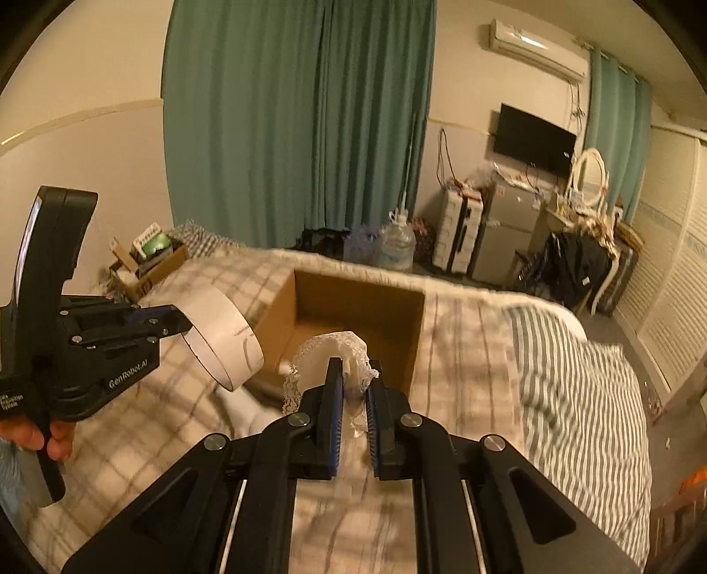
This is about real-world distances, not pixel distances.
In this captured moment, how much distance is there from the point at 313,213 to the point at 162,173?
1760mm

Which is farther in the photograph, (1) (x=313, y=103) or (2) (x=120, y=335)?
(1) (x=313, y=103)

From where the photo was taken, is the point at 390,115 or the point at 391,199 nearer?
the point at 390,115

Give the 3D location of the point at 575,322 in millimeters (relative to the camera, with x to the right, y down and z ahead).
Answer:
(712, 86, 652)

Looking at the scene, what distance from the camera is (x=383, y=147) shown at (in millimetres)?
2039

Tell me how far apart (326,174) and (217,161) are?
4.342 ft

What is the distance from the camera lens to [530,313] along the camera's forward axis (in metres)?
0.443

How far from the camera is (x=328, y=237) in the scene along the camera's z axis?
2.350m

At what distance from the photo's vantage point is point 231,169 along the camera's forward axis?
1.182 m

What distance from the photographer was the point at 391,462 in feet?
0.202

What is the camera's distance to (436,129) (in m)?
1.822

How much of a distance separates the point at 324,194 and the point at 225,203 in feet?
4.134

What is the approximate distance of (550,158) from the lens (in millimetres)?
1587

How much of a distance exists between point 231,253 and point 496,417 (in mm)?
719

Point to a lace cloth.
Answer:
(329, 353)

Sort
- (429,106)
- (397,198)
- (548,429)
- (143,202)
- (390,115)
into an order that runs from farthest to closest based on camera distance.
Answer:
(397,198), (390,115), (429,106), (143,202), (548,429)

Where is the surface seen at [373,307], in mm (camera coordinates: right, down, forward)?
(34, 20, 459)

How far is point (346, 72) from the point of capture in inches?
66.74

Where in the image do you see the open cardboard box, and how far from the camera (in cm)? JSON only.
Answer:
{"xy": [354, 305], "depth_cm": 46.5}
